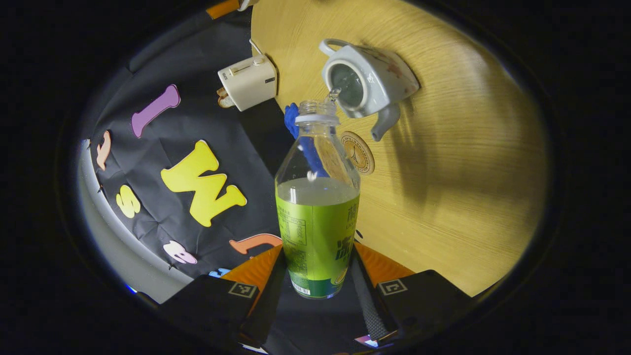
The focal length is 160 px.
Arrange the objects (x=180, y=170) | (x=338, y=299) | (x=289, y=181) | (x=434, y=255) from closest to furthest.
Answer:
(x=289, y=181) < (x=434, y=255) < (x=180, y=170) < (x=338, y=299)

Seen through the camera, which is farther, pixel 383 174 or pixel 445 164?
pixel 383 174

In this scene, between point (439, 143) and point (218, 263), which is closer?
point (439, 143)

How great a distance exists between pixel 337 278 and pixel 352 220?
6.4 centimetres

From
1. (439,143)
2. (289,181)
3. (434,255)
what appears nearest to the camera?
(289,181)

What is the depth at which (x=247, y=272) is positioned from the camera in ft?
0.273

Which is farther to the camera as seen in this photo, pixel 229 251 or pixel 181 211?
pixel 229 251

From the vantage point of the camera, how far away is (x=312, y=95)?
28.3 cm

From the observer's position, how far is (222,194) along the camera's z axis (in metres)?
0.565

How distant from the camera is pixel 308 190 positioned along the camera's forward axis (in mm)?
87

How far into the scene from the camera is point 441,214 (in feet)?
0.539

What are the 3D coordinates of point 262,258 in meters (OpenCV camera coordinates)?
(-0.043, 0.071, 0.108)

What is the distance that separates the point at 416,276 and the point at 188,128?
2.446 feet

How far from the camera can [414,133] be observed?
0.146m

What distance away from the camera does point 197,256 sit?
617 millimetres

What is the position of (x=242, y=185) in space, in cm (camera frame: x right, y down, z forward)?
(-29.0, 1.9, 57.6)

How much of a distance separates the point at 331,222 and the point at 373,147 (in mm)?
191

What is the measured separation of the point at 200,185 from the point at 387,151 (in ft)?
2.196

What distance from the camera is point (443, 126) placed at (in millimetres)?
103

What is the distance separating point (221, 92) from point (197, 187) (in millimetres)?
440

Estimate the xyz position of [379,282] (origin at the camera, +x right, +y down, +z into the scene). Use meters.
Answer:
(0.037, 0.066, 0.067)

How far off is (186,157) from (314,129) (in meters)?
0.658

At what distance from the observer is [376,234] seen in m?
0.457
